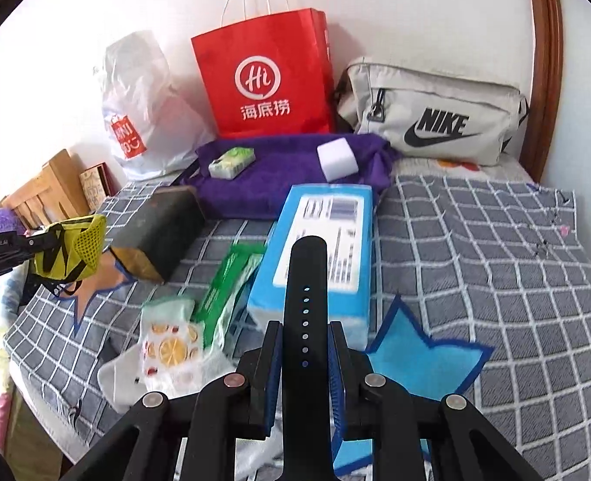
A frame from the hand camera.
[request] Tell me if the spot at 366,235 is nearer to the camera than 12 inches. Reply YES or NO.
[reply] YES
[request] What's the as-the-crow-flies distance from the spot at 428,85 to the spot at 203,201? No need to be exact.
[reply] 16 inches
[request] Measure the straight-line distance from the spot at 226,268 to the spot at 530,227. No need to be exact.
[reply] 16 inches
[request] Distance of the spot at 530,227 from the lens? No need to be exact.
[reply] 11 inches
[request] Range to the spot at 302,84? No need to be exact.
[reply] 16 inches
